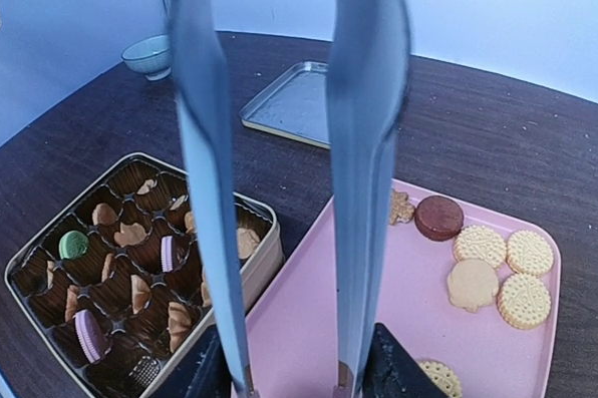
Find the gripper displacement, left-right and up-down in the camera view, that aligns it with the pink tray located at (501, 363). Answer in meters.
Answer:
Right by 0.148 metres, down by 0.119 metres.
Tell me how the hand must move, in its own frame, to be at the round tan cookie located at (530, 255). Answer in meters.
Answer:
Right by 0.201 metres, down by 0.082 metres, forward by 0.118 metres.
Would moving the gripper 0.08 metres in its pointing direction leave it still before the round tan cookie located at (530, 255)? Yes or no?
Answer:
Yes.
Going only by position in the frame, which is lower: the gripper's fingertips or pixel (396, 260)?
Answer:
The gripper's fingertips.
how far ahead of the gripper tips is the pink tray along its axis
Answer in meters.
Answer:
0.044 metres.
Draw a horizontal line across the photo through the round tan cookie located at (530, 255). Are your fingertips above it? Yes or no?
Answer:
No.
